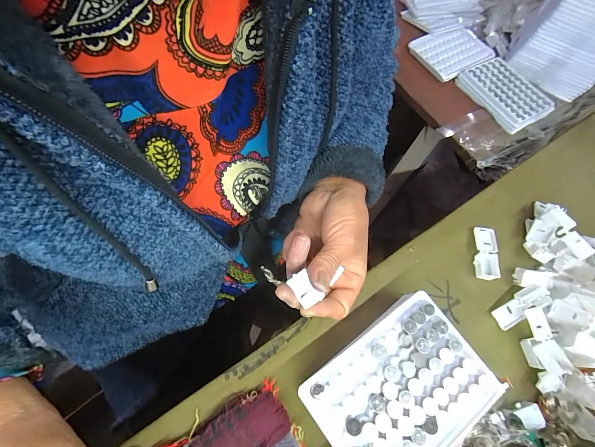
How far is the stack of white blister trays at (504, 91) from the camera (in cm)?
48.7
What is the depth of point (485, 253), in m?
0.307
